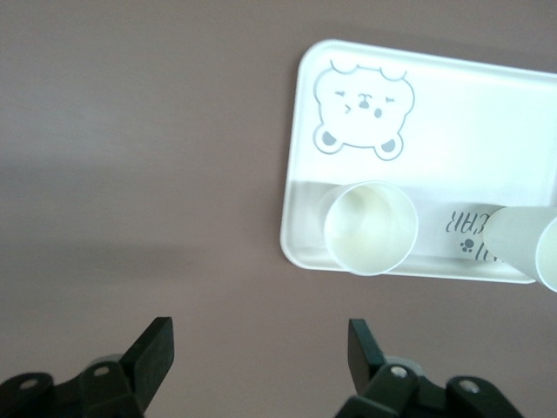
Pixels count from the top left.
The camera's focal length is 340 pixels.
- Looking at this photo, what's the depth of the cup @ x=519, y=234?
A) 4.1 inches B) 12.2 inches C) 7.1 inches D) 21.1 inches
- B
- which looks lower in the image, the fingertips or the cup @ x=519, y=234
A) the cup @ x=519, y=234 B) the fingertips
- B
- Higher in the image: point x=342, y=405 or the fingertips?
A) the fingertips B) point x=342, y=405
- A
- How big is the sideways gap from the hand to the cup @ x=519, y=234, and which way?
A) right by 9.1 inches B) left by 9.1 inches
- A
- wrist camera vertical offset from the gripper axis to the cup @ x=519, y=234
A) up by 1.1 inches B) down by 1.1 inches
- A
